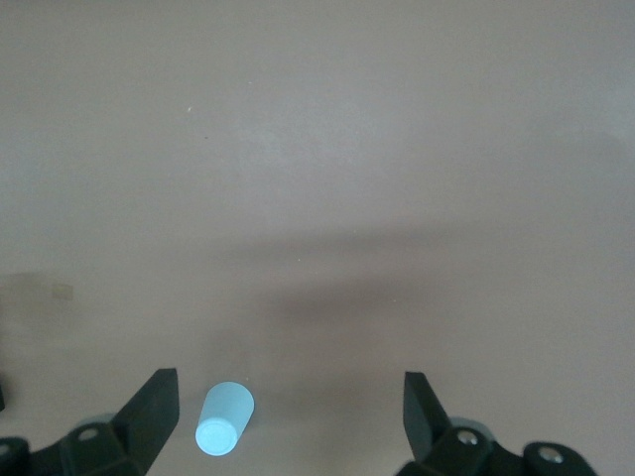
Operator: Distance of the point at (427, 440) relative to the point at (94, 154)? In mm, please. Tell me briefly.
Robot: Straight line: 573 millimetres.
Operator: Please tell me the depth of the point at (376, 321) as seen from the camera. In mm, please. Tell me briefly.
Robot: The depth is 575 millimetres.
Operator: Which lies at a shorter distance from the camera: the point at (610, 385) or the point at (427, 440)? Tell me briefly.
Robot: Closer: the point at (427, 440)
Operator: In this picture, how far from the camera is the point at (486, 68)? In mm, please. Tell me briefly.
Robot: It's 525 millimetres away.
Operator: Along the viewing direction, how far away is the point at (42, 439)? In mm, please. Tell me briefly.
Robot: The point at (42, 439) sits about 597 millimetres away.
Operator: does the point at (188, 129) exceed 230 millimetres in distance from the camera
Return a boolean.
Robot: true
